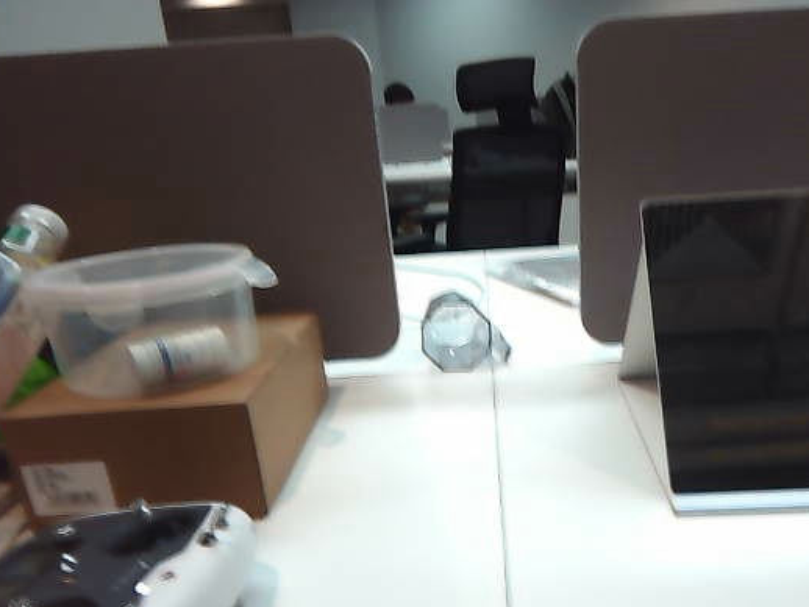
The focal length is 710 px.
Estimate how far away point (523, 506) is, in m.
0.512
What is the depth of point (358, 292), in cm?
74.6
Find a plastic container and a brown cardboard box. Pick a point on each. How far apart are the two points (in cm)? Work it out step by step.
Plastic container: pixel (146, 320), depth: about 50.6 cm
Brown cardboard box: pixel (222, 440), depth: about 50.1 cm
Offset across the image: about 10.2 cm
Depth offset = 50.6 - 50.1 = 0.5 cm
Total distance = sqrt(offset across the image^2 + depth offset^2) = sqrt(10.2^2 + 0.5^2) = 10.2 cm
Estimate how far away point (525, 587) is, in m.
0.424
